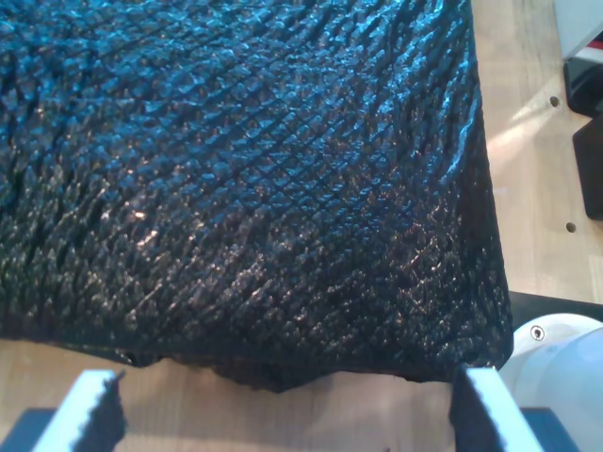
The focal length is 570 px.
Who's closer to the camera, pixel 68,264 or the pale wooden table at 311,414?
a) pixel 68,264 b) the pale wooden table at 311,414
a) pixel 68,264
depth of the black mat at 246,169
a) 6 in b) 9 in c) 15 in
b) 9 in
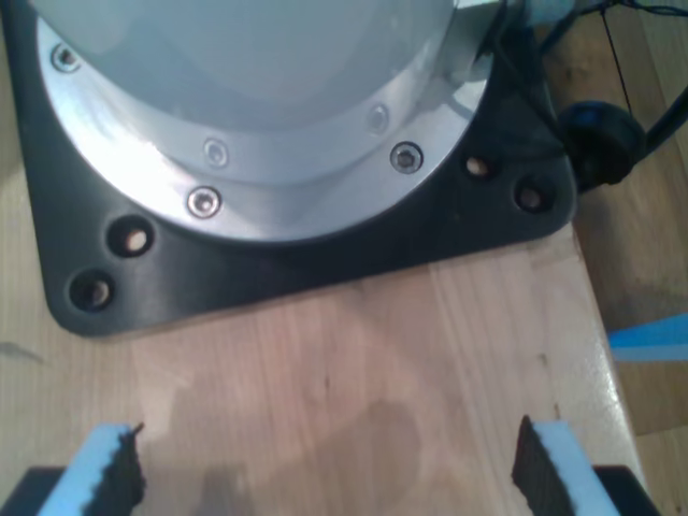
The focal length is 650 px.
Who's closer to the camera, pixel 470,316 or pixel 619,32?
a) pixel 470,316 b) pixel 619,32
a) pixel 470,316
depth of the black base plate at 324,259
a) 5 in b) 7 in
b) 7 in
